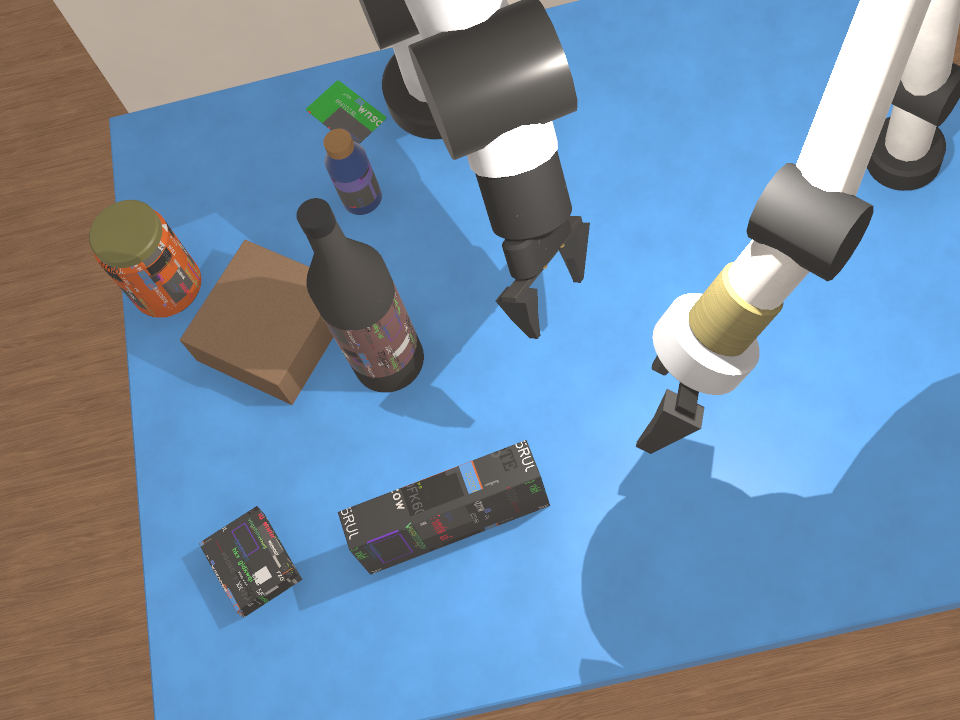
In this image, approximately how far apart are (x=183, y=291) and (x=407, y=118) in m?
0.314

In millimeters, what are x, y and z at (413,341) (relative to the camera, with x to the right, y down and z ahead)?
(-67, -19, 1306)

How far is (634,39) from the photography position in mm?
1485

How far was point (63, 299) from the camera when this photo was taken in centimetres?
251.1

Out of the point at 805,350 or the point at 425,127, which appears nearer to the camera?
the point at 805,350

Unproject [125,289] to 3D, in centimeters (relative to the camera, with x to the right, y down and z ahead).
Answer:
(-37.5, -7.5, 136.6)

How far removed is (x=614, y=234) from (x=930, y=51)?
14.85 inches

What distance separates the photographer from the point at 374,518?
1.198 m

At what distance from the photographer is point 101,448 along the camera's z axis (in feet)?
7.758

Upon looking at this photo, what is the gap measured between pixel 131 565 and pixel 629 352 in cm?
126.3

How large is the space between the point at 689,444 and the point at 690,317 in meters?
0.328

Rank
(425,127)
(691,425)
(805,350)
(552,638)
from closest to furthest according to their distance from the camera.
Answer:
(691,425) < (552,638) < (805,350) < (425,127)

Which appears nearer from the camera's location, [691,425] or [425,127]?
[691,425]

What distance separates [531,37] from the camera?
0.998m

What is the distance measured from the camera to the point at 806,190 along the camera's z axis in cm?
87.3

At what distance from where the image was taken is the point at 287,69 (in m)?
1.663

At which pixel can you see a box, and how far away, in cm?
[250,561], 126.4 cm

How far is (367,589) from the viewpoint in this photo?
1.262m
